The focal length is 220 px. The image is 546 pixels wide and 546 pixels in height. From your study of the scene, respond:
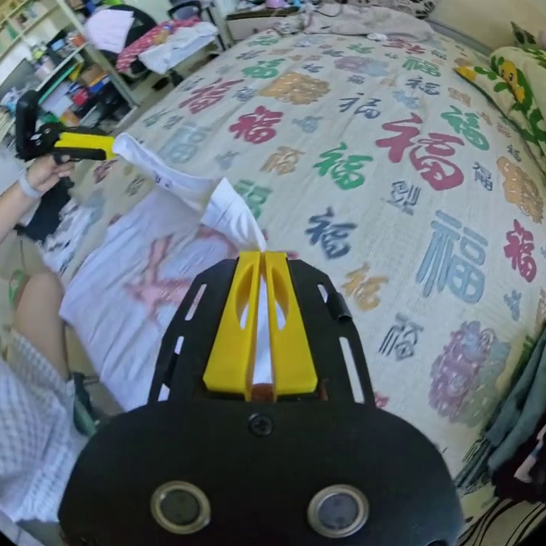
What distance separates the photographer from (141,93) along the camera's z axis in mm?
1523

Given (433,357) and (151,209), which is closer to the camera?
(433,357)

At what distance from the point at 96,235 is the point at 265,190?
502 millimetres

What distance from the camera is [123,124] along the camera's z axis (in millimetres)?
1509

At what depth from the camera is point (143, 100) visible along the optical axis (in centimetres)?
156.3

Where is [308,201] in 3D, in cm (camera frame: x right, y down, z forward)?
(6.8, -13.2, 39.0)

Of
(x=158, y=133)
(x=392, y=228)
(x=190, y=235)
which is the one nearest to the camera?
(x=392, y=228)

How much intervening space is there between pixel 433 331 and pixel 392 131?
17.44 inches

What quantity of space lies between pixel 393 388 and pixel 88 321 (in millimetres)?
679

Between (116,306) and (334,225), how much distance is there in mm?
501

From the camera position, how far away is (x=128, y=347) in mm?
385

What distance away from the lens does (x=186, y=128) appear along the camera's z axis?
52.7 cm

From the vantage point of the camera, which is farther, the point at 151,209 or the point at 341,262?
the point at 151,209

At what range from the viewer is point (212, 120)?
51.4 cm

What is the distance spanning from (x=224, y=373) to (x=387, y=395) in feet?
1.121

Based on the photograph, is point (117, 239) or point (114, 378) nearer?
point (114, 378)

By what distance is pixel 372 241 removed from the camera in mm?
351

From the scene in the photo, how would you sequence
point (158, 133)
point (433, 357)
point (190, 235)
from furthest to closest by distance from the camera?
point (158, 133), point (190, 235), point (433, 357)

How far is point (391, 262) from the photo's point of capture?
0.337 m

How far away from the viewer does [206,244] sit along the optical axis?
16.14 inches

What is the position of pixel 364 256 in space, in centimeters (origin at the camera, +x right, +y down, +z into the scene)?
(15.4, -2.6, 34.8)

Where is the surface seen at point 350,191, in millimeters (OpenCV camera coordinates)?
(149, -152, 380)

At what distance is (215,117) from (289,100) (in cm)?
22.0
